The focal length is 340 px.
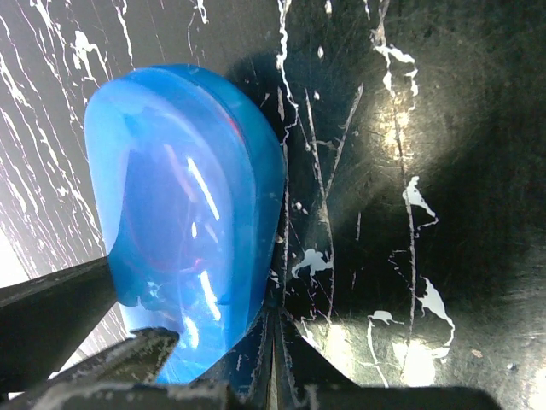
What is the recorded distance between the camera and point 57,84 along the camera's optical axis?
0.696 feet

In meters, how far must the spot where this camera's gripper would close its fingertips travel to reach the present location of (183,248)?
0.051

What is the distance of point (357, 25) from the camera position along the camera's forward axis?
81mm

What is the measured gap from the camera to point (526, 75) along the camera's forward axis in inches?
2.61

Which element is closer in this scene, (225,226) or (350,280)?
(225,226)

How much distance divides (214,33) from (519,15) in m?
0.085

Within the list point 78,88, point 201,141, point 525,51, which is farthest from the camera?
point 78,88

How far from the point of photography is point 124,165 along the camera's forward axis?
4.26 inches

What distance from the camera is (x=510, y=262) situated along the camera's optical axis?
8.8 cm

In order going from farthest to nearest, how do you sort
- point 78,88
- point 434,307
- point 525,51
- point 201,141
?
point 78,88 > point 434,307 > point 201,141 > point 525,51

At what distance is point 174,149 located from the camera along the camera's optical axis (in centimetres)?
9.3

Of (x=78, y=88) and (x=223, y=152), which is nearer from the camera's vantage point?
(x=223, y=152)

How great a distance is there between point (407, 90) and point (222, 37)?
2.50 inches

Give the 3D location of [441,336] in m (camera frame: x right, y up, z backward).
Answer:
(0.016, -0.012, -0.032)

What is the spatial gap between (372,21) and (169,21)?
0.079 meters

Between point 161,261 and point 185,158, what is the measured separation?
4.1 centimetres

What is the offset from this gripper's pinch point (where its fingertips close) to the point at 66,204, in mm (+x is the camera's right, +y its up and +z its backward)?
(-189, 23, -152)

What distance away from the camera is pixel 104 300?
0.160 m

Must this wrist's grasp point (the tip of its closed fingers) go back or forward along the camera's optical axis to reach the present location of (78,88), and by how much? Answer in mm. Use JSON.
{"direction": "forward", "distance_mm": 47}

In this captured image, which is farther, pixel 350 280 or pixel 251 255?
pixel 350 280

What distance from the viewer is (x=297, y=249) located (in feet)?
0.448

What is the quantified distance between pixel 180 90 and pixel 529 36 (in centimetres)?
8.1

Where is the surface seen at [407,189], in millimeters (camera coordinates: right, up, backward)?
(38, 6, -96)

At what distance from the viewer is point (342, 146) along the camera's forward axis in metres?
0.102

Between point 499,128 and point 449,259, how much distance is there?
41mm

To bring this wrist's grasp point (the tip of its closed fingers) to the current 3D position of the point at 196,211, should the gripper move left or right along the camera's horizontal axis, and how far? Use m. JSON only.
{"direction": "left", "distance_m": 0.022}

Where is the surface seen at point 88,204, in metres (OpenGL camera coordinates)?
(-0.154, 0.003, -0.272)
